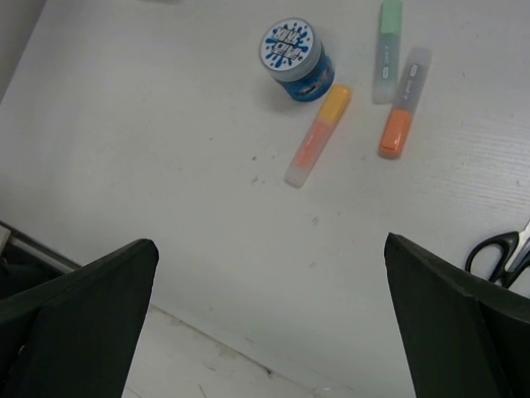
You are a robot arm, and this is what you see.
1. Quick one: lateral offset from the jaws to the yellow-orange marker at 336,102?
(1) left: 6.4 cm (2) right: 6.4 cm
2
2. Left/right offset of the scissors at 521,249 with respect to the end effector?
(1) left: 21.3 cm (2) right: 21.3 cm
2
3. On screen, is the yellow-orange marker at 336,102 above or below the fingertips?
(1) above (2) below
1
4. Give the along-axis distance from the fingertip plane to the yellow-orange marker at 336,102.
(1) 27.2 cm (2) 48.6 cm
1
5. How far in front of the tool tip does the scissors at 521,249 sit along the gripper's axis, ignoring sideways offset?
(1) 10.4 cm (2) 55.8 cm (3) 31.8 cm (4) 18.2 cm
1
